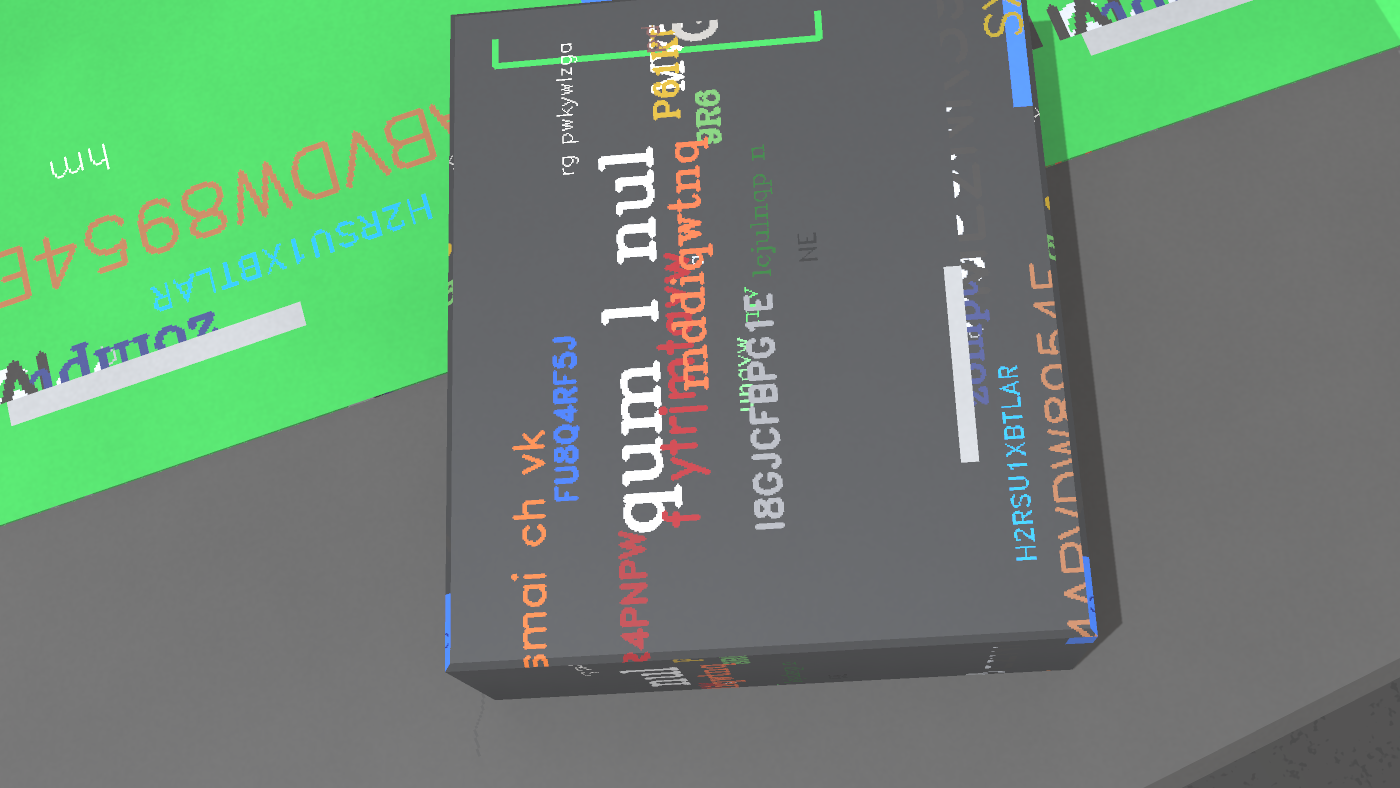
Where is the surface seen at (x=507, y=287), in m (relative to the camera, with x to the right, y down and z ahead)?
(-0.023, -0.013, 0.197)

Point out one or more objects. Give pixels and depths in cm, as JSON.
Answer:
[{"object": "box", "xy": [754, 350], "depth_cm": 19.1}]

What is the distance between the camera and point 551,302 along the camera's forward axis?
7.69 inches

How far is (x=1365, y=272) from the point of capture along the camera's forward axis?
0.703 feet

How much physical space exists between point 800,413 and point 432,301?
6.3cm

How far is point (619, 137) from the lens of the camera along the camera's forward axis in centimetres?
20.1

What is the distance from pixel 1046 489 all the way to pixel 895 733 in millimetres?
40

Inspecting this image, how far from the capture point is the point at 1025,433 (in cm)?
18.5

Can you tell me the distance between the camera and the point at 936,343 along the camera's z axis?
0.189m

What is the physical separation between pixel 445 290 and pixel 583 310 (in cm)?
3.9

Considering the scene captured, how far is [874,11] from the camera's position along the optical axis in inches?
7.97

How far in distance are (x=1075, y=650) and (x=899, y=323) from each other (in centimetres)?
4.2

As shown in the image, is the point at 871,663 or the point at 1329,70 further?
the point at 1329,70

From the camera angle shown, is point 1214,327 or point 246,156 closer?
point 1214,327

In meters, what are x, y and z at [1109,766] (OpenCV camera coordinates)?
(0.049, 0.045, 0.199)

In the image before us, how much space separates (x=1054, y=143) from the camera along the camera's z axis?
0.734 feet

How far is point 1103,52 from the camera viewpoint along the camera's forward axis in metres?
0.227

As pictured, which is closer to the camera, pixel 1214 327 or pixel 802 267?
pixel 802 267
